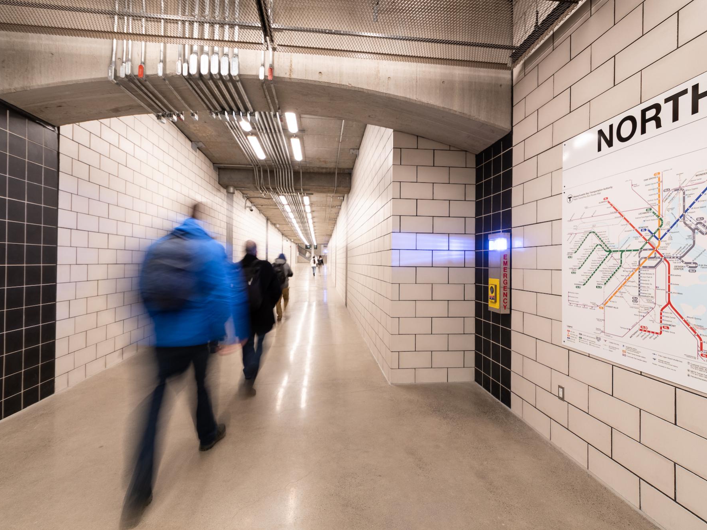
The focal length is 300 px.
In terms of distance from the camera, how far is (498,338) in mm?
2774

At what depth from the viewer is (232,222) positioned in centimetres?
761

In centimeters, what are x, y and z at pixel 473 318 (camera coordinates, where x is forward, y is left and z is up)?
(318, -127, -57)

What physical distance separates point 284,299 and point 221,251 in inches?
217

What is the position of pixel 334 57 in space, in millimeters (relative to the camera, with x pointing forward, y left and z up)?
(2352, 150, 1619)

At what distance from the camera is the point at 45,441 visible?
214cm

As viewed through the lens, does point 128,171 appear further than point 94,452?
Yes

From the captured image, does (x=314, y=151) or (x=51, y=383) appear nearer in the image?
(x=51, y=383)

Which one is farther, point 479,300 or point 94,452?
point 479,300

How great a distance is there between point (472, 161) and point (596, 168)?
1498 millimetres

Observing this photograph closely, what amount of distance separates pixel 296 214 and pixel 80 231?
8.52 meters

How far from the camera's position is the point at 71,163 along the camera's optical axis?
3.03 m

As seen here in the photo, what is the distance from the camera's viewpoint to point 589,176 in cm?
183

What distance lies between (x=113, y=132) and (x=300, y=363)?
3492mm

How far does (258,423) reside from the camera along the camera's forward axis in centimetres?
238

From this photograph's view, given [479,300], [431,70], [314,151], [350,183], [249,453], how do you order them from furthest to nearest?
[350,183]
[314,151]
[479,300]
[431,70]
[249,453]

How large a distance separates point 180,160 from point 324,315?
4.16 m

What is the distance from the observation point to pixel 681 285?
1.39 meters

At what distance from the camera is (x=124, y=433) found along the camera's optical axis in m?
2.21

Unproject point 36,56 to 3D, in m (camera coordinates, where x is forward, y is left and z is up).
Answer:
(2.33, 2.41, 1.59)

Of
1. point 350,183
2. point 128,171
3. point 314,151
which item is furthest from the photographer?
point 350,183

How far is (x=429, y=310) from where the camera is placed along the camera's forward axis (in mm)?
3150

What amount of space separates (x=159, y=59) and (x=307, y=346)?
3594 mm
